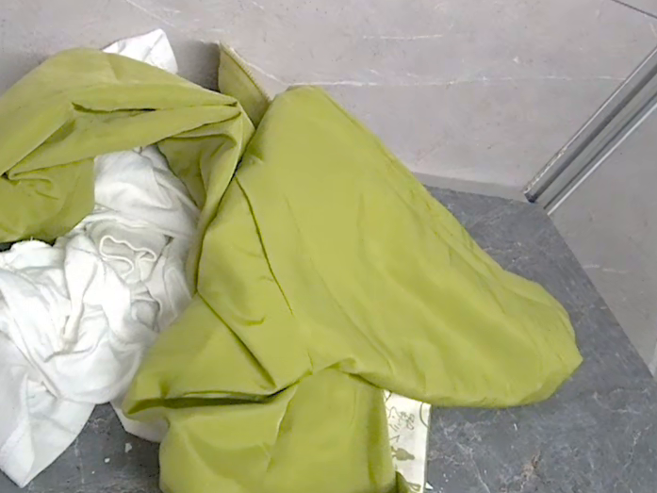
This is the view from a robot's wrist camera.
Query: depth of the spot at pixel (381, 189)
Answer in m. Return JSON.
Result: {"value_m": 0.477}
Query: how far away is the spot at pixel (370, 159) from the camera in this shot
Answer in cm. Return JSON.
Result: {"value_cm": 47.3}
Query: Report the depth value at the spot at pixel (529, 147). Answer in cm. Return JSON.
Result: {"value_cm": 88.2}
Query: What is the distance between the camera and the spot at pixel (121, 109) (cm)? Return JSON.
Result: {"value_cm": 39.9}
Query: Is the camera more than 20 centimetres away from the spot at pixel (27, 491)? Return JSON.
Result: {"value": true}
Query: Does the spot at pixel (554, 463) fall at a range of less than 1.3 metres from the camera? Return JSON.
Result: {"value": true}
